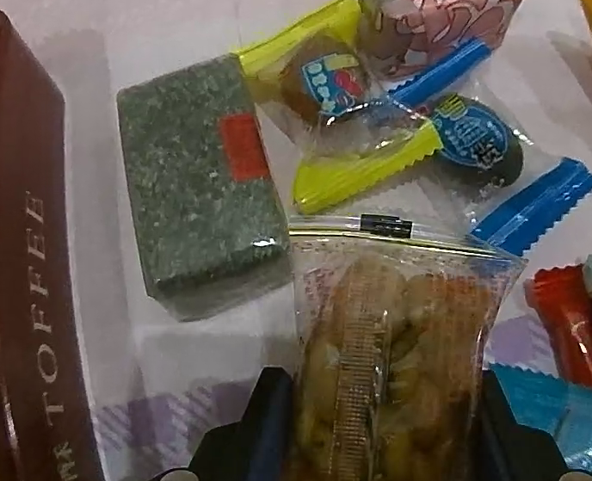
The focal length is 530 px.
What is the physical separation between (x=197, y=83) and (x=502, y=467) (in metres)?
0.112

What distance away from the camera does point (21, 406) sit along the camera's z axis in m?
0.100

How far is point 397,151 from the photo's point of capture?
0.136 meters

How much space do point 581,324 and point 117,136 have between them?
144mm

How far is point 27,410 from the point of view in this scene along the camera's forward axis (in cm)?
10.1

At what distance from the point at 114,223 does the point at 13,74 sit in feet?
0.171

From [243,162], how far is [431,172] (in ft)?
0.177

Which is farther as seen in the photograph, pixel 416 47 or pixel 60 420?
pixel 416 47

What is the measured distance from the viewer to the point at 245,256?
11.9 cm

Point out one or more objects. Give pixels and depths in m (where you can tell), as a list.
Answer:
- open toffee tin (28, 264): 0.119 m
- clear fried-twist pack (387, 420)

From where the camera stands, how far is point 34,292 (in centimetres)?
11.9

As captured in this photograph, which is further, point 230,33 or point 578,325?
point 230,33

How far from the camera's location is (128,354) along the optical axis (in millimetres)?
137

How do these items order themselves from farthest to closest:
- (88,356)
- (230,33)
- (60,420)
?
(230,33) → (88,356) → (60,420)

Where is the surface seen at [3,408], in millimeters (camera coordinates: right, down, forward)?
(-61, 33, 93)

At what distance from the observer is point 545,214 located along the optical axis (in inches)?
5.10

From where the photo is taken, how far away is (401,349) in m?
0.104

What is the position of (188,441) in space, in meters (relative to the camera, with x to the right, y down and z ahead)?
(-0.029, 0.052, 0.130)
